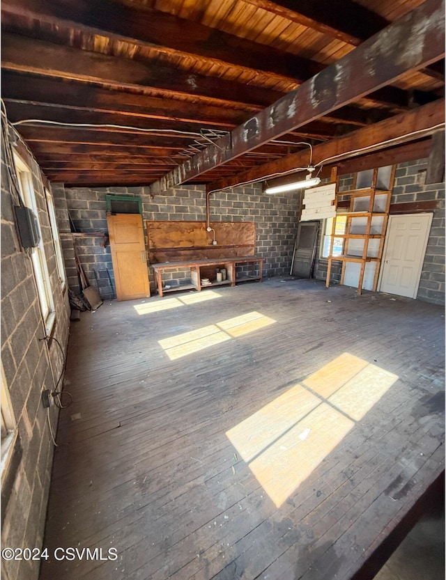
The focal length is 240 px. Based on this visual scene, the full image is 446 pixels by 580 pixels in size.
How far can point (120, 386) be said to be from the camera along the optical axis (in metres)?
2.62

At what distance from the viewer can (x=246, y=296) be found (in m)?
5.86

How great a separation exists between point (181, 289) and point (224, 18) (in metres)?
5.25

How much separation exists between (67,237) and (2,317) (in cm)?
442

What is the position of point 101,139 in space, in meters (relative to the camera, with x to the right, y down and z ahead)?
(-1.33, -1.64, 2.59)

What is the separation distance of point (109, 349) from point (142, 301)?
2.22 meters

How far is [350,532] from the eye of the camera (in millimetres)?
1342

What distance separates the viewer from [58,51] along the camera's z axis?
138 cm

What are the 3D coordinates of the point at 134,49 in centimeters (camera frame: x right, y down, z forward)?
(-54, -148, 146)

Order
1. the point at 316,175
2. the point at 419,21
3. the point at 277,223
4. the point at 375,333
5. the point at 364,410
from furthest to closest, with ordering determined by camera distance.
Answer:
the point at 277,223 → the point at 316,175 → the point at 375,333 → the point at 364,410 → the point at 419,21

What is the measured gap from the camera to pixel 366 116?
2633mm

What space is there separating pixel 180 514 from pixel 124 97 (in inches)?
117

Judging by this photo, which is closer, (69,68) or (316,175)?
(69,68)

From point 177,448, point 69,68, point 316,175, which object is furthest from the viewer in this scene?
point 316,175

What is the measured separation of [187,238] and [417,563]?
6.25 meters

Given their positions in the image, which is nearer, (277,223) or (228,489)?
(228,489)

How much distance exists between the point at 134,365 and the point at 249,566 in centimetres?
222

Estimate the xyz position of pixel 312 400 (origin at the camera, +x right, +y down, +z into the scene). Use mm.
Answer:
(887, 1090, 2350)

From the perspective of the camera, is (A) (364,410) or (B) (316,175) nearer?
(A) (364,410)

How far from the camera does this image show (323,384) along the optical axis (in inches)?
102

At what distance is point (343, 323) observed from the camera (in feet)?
13.7

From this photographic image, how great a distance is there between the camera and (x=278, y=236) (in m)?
7.92

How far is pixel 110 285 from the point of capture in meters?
5.65
